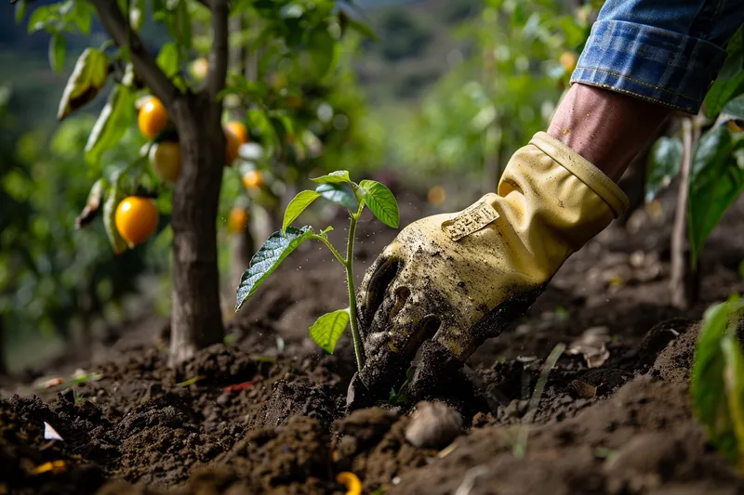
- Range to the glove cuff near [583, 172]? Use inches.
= 27.1
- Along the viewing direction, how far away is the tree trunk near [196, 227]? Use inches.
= 34.8
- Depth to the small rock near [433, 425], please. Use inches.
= 23.4
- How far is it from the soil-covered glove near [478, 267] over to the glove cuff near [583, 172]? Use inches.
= 4.0
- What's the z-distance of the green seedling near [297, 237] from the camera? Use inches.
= 26.3
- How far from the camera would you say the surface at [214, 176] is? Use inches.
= 35.2
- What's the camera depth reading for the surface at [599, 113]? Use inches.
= 27.2
